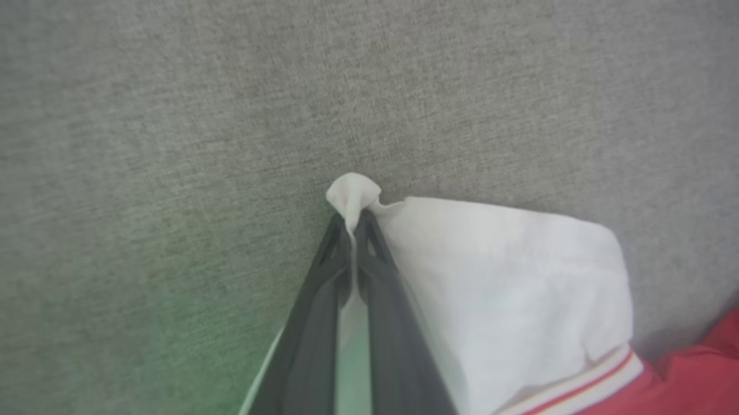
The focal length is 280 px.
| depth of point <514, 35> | 88 mm |
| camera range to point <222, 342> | 84 mm |
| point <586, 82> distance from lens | 93 mm |
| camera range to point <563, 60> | 91 mm |
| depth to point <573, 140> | 94 mm |
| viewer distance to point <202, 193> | 80 mm |
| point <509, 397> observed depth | 94 mm |
